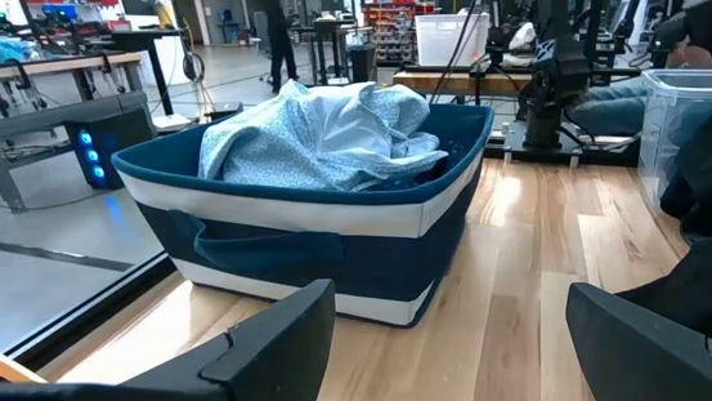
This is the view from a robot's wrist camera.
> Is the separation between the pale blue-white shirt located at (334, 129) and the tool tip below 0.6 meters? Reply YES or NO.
YES
